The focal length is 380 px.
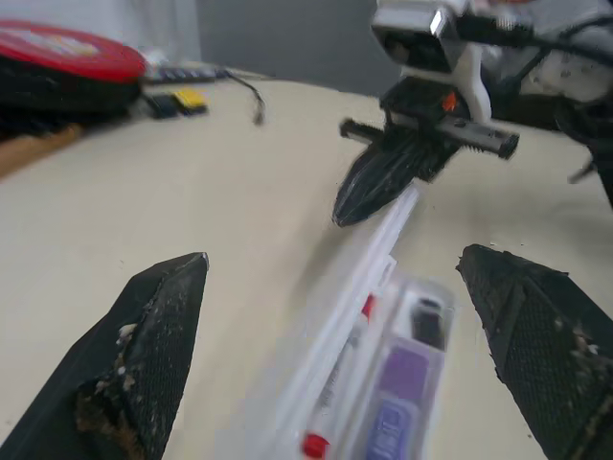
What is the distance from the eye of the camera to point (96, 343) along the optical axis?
0.061 meters

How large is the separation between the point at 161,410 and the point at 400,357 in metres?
0.203

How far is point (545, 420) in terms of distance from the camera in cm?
6.9

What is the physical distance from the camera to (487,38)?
18.1 cm

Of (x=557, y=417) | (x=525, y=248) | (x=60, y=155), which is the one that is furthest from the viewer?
(x=60, y=155)

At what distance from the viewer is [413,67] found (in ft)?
0.734

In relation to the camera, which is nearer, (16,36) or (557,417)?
(557,417)

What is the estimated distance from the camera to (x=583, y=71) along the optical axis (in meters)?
0.255

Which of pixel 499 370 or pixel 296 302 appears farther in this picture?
pixel 296 302

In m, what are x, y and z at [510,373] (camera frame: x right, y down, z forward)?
(0.044, 0.030, 0.080)

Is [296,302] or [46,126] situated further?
[46,126]

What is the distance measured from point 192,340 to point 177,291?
0.63 inches

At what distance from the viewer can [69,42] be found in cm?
47.5

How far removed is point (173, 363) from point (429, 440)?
18.4cm

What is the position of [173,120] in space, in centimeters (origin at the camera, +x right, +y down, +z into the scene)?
(-19.0, -16.0, 53.7)

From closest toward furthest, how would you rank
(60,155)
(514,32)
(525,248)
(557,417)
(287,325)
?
1. (557,417)
2. (514,32)
3. (287,325)
4. (525,248)
5. (60,155)

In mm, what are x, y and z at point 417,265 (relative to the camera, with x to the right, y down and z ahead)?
(92, 29, 316)

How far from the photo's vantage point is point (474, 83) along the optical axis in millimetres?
211

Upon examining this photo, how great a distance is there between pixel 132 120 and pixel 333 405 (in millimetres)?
482

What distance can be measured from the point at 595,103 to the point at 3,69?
21.17 inches

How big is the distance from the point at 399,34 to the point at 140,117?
45.2 cm

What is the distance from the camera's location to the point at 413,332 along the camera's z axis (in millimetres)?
262

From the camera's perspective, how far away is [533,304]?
72 mm
